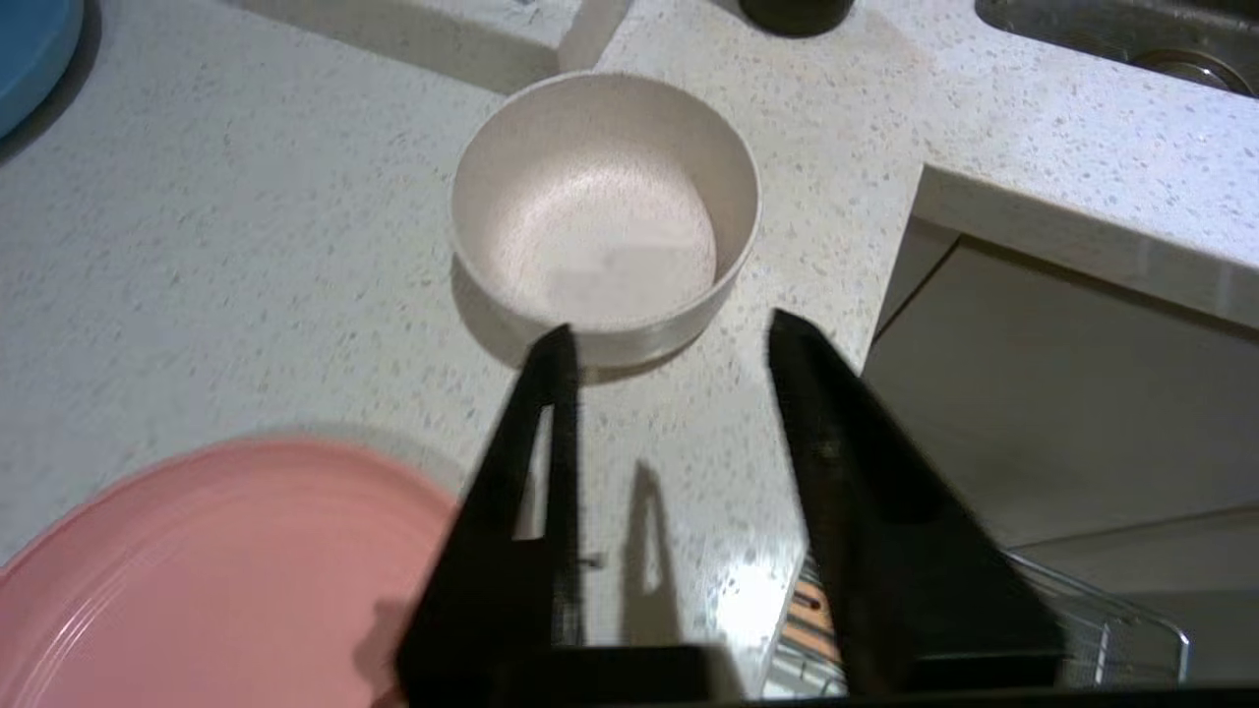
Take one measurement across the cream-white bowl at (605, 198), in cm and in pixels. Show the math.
Real span ~ 10.9 cm
Edges: (605, 73), (605, 369)
Span in pixels = 369 - 73 = 296 px
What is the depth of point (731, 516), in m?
0.23
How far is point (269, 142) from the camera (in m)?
0.29
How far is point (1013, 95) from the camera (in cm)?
28.7
